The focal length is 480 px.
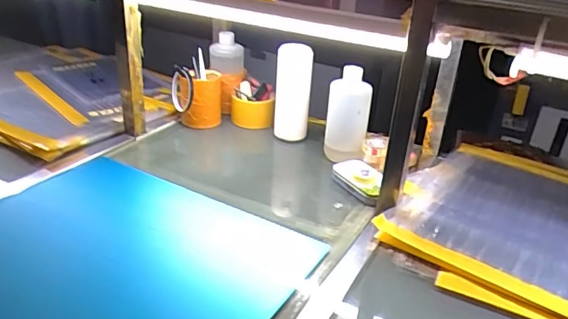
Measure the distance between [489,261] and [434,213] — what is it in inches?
4.50

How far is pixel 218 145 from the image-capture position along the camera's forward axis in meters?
0.91

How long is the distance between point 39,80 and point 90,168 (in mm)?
363

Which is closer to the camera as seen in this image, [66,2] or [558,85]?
[66,2]

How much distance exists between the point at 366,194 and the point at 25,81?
756 mm

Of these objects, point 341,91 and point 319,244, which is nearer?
point 319,244

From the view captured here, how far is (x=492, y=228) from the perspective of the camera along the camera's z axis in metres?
0.69

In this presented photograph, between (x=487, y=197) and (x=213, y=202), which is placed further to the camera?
(x=487, y=197)

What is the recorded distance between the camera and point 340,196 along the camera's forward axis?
0.76 m

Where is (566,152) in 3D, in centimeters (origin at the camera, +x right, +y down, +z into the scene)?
(97.1, -2.5, 163.5)

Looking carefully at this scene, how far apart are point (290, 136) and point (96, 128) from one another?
34.8cm

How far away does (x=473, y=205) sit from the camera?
0.74 m

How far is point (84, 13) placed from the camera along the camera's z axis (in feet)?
4.22

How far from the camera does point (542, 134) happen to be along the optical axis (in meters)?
1.63

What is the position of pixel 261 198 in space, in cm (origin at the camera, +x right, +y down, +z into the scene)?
(-3.5, 6.1, 74.0)

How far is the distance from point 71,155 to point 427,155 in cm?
63.5

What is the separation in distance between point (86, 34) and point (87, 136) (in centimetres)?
60.1

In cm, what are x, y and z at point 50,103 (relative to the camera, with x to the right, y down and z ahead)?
(-45.9, -11.0, 93.5)

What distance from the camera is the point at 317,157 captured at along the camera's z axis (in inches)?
33.12

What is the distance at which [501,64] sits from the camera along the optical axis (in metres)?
0.57

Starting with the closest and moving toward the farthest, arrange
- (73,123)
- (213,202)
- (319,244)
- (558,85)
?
(319,244) < (213,202) < (73,123) < (558,85)

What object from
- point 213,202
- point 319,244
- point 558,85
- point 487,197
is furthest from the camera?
point 558,85

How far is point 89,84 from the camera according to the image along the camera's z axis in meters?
1.01
